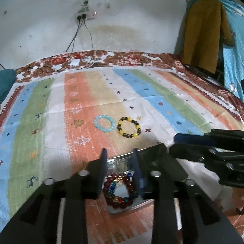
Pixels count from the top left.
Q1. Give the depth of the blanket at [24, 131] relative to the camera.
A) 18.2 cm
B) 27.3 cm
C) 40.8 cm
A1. B

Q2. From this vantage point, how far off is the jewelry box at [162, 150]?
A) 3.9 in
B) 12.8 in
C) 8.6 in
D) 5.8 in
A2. C

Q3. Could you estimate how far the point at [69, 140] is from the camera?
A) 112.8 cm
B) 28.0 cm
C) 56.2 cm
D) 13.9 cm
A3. B

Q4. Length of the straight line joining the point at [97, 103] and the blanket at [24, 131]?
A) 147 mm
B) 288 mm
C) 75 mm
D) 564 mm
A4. B

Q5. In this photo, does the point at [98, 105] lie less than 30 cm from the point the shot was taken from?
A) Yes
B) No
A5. B

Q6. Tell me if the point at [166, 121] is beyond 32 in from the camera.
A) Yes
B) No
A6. B

